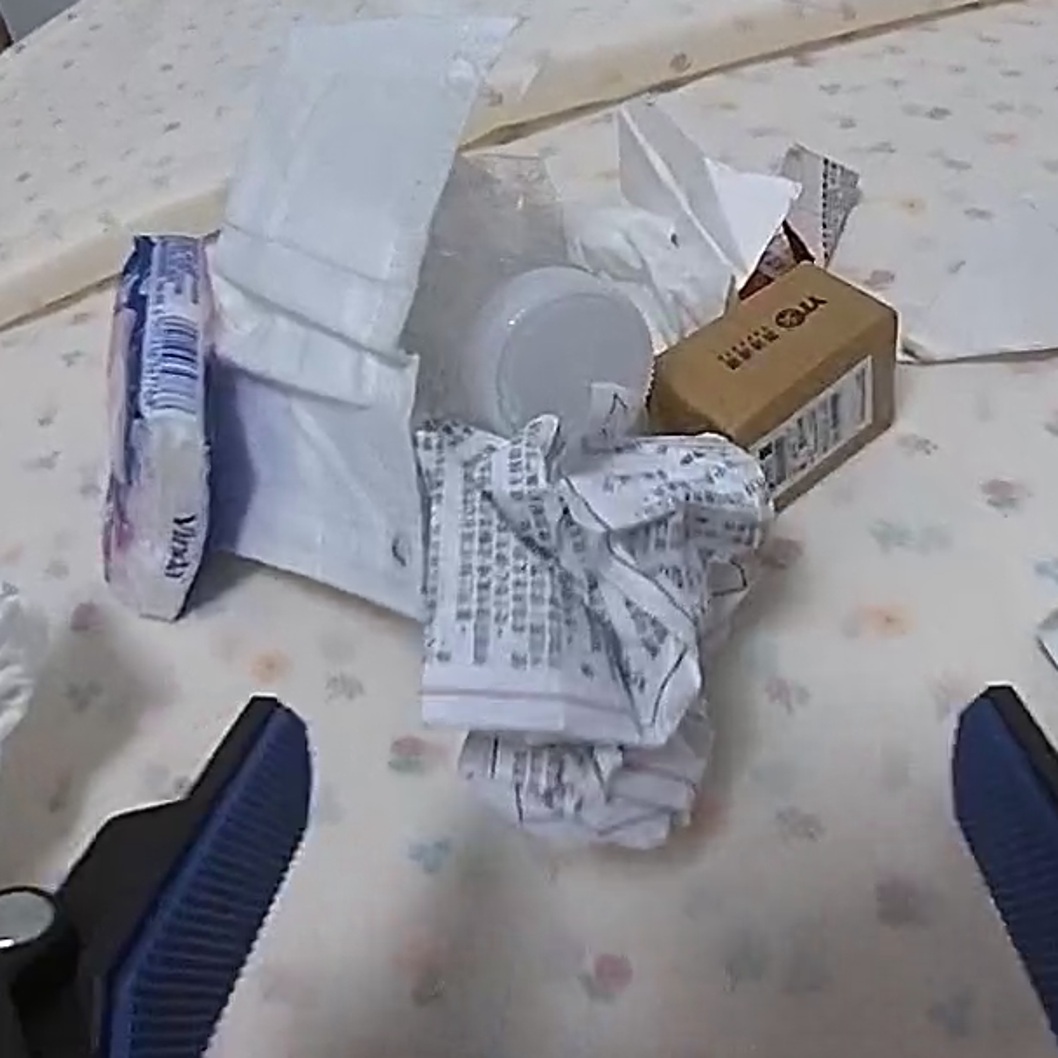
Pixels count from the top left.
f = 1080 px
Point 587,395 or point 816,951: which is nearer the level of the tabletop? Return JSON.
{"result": "point 816,951"}

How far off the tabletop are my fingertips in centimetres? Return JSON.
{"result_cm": 5.1}

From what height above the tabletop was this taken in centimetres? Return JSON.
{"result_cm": 16.8}

